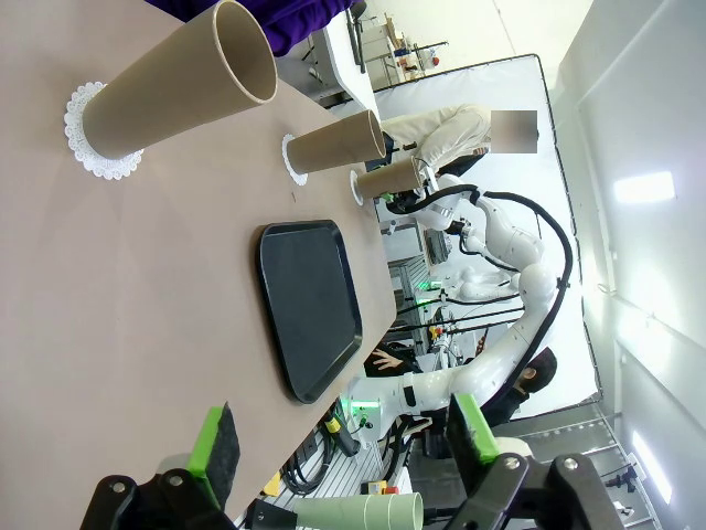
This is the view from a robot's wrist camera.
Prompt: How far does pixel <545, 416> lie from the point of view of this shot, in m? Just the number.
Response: 3.789

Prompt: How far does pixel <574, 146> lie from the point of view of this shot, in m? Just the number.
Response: 3.478

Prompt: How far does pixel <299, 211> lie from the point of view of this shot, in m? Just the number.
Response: 0.676

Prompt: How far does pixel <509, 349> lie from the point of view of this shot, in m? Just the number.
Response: 1.029

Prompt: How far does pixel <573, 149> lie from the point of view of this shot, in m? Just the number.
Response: 3.489

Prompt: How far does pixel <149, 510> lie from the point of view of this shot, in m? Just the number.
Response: 0.085

